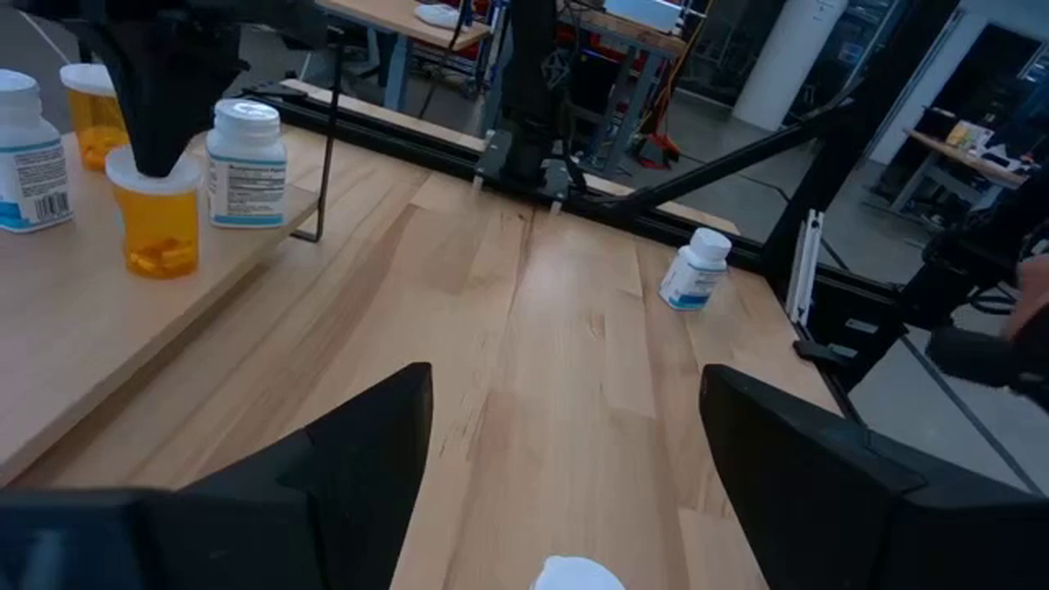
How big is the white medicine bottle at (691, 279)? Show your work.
Real span ~ 9.2 cm
Opposite edges: (676, 309), (717, 232)
Span in the image = sqrt((717 - 676)**2 + (309 - 232)**2) = 87 px
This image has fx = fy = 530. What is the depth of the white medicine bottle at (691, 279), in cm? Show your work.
Depth = focal length * real span / span in the image = 530 * 9.2 / 87 = 56.0 cm
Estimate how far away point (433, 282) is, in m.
0.488
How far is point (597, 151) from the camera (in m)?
2.680
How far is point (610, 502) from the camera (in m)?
0.341
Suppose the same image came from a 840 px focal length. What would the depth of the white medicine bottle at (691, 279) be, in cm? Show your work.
Depth = focal length * real span / span in the image = 840 * 9.2 / 87 = 88.8 cm
